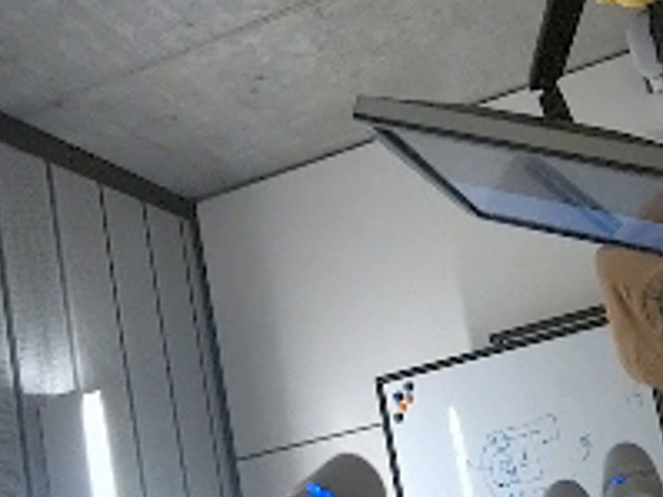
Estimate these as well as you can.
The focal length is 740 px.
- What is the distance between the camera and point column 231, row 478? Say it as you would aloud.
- eight feet
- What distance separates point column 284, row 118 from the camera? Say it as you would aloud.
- eight feet
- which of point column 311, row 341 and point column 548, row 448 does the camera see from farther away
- point column 311, row 341
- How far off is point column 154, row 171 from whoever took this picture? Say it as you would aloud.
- eight feet
